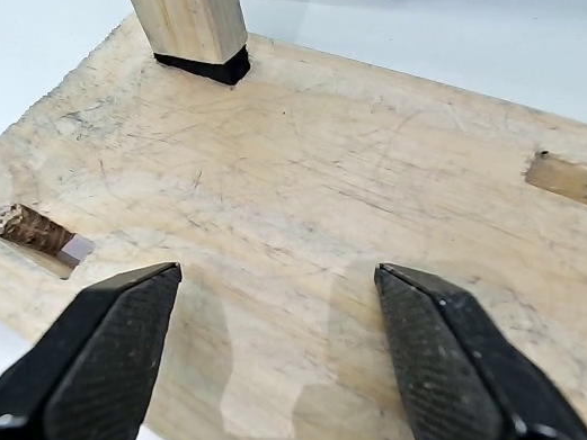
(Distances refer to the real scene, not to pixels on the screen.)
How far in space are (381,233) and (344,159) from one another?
32mm

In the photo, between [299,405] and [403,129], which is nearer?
[299,405]

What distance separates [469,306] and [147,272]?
2.87 inches

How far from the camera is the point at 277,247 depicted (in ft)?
0.368

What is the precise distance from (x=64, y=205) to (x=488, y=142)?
0.504ft

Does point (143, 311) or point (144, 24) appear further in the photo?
point (144, 24)

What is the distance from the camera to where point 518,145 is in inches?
4.87

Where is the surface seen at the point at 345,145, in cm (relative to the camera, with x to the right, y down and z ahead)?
(1.9, -2.7, 13.0)

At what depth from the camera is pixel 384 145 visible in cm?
12.8

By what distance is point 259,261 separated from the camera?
110 mm

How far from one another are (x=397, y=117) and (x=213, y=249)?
0.274 ft

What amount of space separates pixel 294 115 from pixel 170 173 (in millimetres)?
53

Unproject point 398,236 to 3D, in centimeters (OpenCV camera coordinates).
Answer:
(3.4, 0.6, 11.0)

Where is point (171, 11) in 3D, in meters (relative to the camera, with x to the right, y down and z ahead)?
(-0.049, -0.083, 0.147)

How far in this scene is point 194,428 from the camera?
0.085 meters

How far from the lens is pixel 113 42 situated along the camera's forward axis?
0.566 feet

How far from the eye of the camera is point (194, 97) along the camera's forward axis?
15.0 cm

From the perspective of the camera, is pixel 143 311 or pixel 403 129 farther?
pixel 403 129

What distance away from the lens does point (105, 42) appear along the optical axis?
0.569ft

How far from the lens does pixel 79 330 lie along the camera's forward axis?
0.059m

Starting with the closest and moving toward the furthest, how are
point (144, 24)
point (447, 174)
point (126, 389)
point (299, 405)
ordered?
point (126, 389) < point (299, 405) < point (447, 174) < point (144, 24)

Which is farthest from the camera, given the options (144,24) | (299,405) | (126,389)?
(144,24)

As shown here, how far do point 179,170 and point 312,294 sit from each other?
0.231 ft
